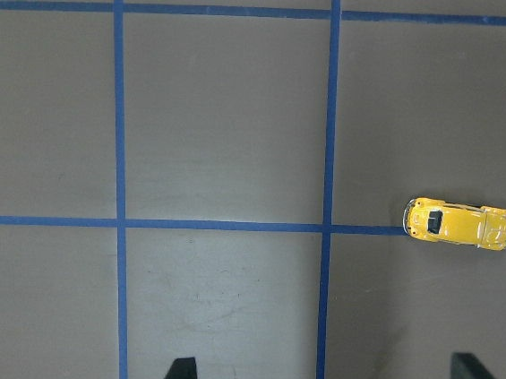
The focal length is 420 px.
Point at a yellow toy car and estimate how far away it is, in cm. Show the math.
Location: (431, 219)
Edge pixels: (456, 243), (461, 205)
Apparent size = √((461 − 456)² + (243 − 205)²) = 38 px
True size ≈ 4.2 cm
Depth = focal length × true size / apparent size = 420 × 4.2 / 38 = 46.4 cm
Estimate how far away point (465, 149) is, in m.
0.479
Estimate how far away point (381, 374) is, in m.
0.511
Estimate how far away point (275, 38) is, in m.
0.463
